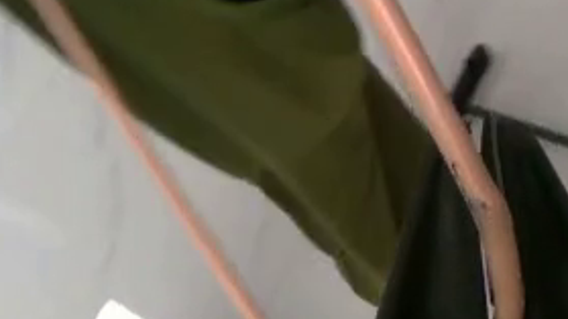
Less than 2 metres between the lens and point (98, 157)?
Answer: Yes.
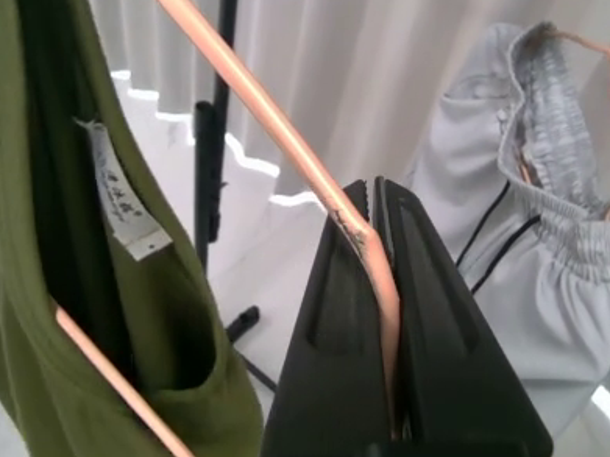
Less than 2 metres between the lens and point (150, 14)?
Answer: Yes.
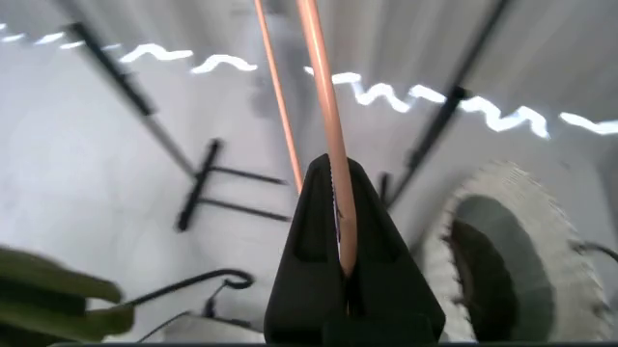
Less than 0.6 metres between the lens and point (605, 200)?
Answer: No.
